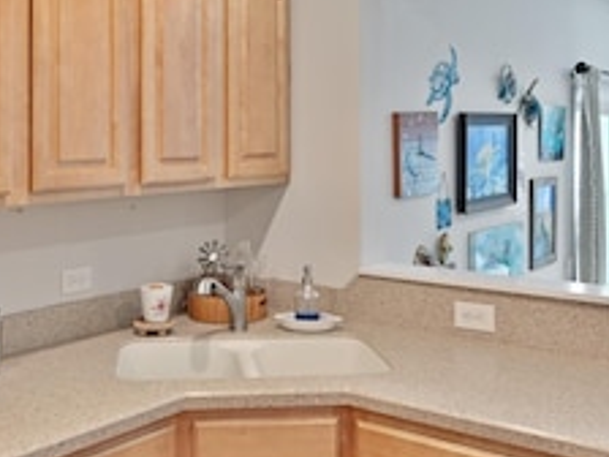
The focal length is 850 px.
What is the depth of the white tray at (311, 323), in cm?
266.5
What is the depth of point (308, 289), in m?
2.76
